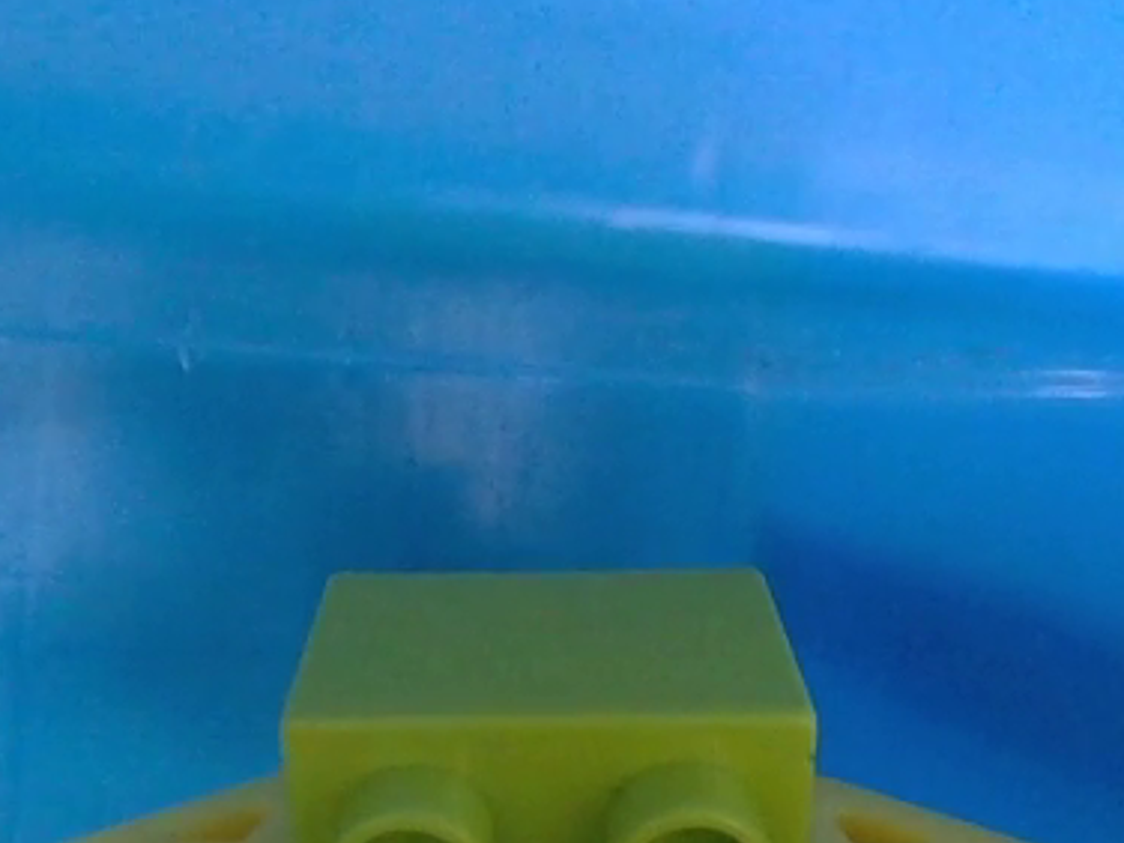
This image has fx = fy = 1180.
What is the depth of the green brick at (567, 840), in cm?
7.3
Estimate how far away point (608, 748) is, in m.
0.07
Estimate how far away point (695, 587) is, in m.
0.09
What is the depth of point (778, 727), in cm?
7.1
